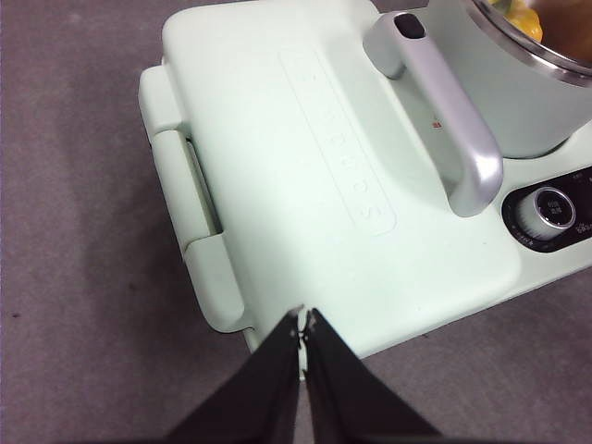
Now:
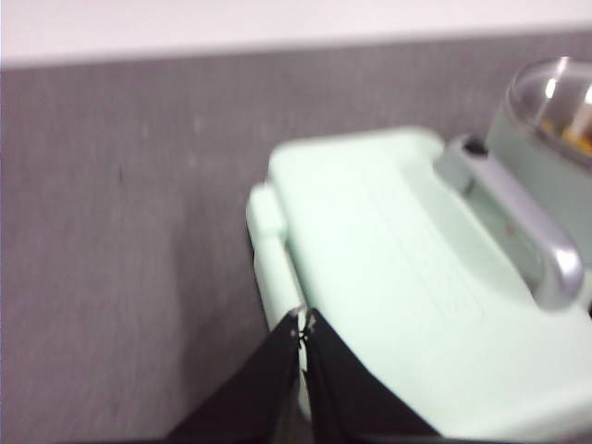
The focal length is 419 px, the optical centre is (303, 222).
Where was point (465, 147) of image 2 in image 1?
[399, 21]
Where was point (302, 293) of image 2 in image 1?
[209, 195]
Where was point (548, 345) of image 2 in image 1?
[454, 251]
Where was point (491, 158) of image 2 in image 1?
[426, 39]
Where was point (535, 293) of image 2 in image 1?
[450, 197]
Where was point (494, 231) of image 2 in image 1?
[419, 125]
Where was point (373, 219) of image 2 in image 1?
[289, 110]
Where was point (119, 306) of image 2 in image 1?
[2, 206]
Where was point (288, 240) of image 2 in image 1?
[190, 134]
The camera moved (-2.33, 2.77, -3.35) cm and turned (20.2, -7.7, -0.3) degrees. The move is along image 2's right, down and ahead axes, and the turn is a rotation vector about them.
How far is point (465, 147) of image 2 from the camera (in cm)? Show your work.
Match in image 1: (399, 21)
Lens distortion: small
Corrected for the turn = (399, 21) rotated by (-20.2, 7.7, 0.3) degrees = (449, 179)
Disparity in y = 179 - 147 = 32 px
Pixels from centre = 179 - 222 = -43 px
Depth = (focal length * move down - pixels from centre * move ahead) / disparity = (419 * 2.77 - (-43) * (-3.35)) / 32 = (1160.63 - 144.05) / 32 = 1016.58 / 32 = 31.8 cm
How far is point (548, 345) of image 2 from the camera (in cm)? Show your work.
Match in image 1: (454, 251)
Lens distortion: small
Corrected for the turn = (454, 251) rotated by (-20.2, 7.7, 0.3) degrees = (540, 419)
Disparity in y = 419 - 345 = 74 px
Pixels from centre = 419 - 222 = 197 px
Depth = (focal length * move down - pixels from centre * move ahead) / disparity = (419 * 2.77 - 197 * (-3.35)) / 74 = (1160.63 - (-659.95)) / 74 = 1820.58 / 74 = 24.6 cm
